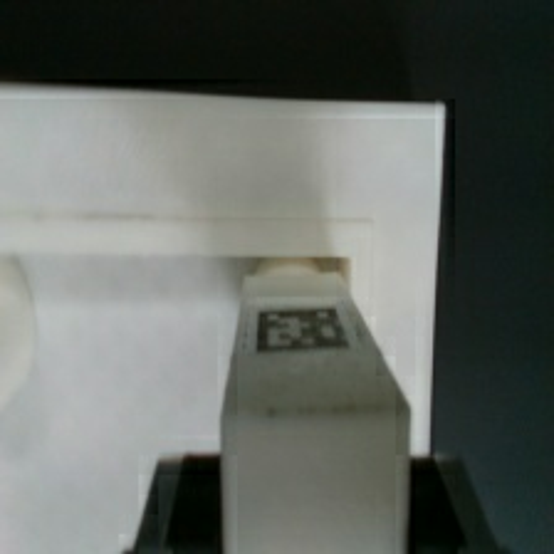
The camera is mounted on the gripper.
- So how far away from us is pixel (530, 510) in this picture?
a) 8 centimetres
b) 78 centimetres
c) 17 centimetres
d) 36 centimetres
- c
- How far away does pixel (374, 302) sit from the point where this was shot?
a) 12 centimetres
b) 7 centimetres
- a
- Can you estimate how far pixel (530, 510) is from pixel (374, 302)?
a) 35 centimetres
b) 10 centimetres
c) 19 centimetres
d) 65 centimetres
- b
- Work out how far pixel (100, 340) is from the camera's viewpoint.
a) 15 centimetres
b) 9 centimetres
- a
- depth from camera for pixel (8, 275)
a) 28 centimetres
b) 7 centimetres
c) 14 centimetres
- c
- In this photo, does pixel (142, 290) lie less than 30 centimetres from the point the shot was taken from?
a) No
b) Yes
- b
